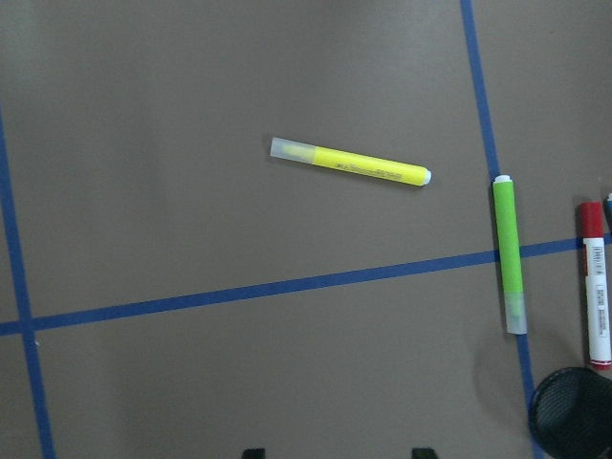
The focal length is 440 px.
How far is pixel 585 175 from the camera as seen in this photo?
389 mm

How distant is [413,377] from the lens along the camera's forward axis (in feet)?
1.232

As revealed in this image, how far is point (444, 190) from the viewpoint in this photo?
0.380 metres

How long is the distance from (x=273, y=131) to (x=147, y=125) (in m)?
0.103

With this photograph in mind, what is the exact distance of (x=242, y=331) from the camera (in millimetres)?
366

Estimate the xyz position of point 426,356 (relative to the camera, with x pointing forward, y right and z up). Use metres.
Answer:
(0.376, 0.102, -0.106)

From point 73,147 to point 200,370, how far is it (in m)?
0.208

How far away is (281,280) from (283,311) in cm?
2.5

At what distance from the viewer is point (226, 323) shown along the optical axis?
0.365 m

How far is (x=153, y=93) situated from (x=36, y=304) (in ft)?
0.638

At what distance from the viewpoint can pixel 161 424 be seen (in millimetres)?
360

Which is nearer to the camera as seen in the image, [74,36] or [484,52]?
[74,36]

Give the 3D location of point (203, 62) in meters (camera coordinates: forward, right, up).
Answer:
(0.366, -0.085, 0.139)

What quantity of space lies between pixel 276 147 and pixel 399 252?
13.6cm

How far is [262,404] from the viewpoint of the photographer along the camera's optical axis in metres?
0.367

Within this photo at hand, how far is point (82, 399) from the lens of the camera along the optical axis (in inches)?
14.03

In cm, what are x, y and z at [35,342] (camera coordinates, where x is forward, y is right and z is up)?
(35.4, -21.6, -8.9)

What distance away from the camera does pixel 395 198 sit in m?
0.377

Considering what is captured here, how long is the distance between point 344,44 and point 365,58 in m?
0.021
